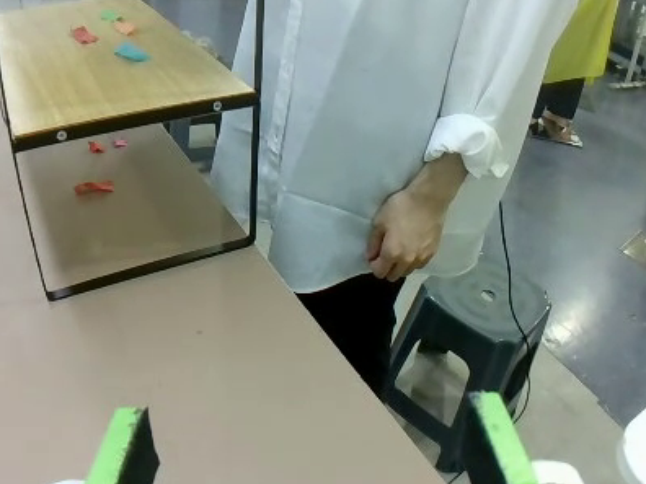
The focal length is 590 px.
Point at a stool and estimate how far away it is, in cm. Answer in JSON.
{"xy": [459, 313], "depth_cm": 123.1}
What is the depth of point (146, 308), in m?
0.504
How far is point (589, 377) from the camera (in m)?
1.615
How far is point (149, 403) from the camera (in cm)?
42.5
